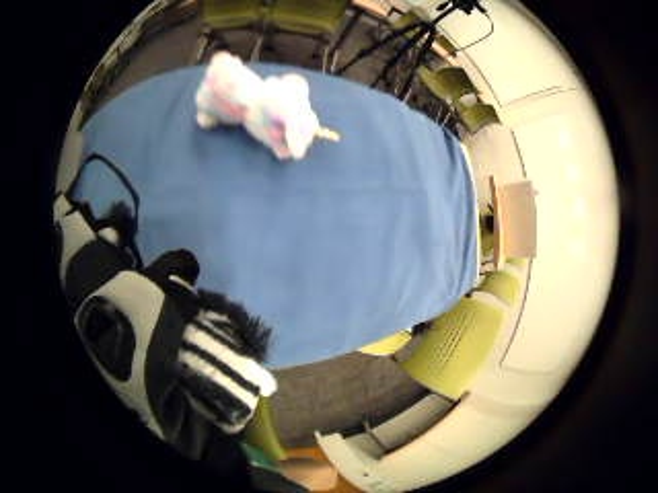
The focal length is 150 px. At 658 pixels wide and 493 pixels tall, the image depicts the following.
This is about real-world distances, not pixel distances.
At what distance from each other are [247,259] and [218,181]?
3.90 inches

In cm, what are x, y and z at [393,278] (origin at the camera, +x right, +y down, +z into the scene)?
(9.5, 6.6, 23.4)

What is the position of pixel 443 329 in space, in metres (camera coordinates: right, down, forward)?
(0.546, 0.466, 0.595)

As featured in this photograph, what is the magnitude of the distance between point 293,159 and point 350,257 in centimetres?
15.1

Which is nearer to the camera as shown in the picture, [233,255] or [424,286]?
[233,255]

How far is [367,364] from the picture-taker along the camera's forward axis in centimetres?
113.8

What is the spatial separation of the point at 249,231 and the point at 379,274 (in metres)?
0.19

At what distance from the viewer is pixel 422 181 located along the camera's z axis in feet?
0.87

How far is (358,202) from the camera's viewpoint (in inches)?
8.41

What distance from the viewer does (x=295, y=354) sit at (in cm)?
17.9

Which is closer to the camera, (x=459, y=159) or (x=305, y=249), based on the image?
(x=305, y=249)

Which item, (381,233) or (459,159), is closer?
(381,233)

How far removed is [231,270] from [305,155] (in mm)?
169

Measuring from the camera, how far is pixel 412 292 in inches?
9.83

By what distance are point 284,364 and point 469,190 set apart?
1.951ft

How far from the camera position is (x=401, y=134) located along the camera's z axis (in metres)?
0.25

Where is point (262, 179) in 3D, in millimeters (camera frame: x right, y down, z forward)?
(-86, -69, 168)

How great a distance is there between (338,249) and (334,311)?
85 mm

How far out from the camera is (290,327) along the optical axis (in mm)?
178

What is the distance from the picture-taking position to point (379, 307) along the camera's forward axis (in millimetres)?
224

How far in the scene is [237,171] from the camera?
15.7 cm
